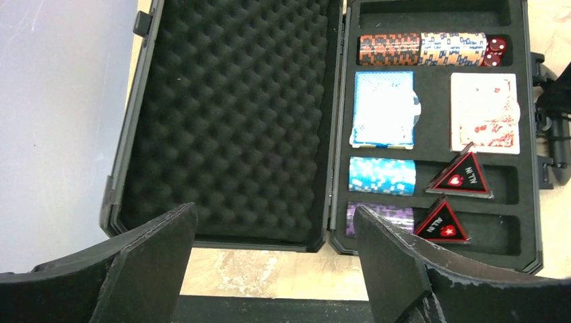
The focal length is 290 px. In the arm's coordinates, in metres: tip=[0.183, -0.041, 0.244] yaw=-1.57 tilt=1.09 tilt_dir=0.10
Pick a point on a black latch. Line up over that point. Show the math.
Black latch: pixel (143, 18)
Spot straight below the gripper: (310, 224)
Offset right in the image ~ -0.114 m
Offset up in the image ~ 0.153 m
Image right, in the arm's axes = (cos(yaw), sin(yaw)) = (cos(-1.57), sin(-1.57)) = (0.001, -1.000)
Image up, in the arm's axes = (-sin(yaw), cos(yaw)) = (1.000, 0.001)
Move = offset right * image right + offset up * image up = -0.114 * (0.001, -1.000) + 0.153 * (1.000, 0.001) = (0.153, 0.114) m
Target = tip + move = (0.183, -0.041) + (0.153, 0.114) = (0.336, 0.073) m
Length of the move = sqrt(0.153**2 + 0.114**2) = 0.191 m
Already lined up (within 0.02 m)? 0.191 >= 0.02, so no
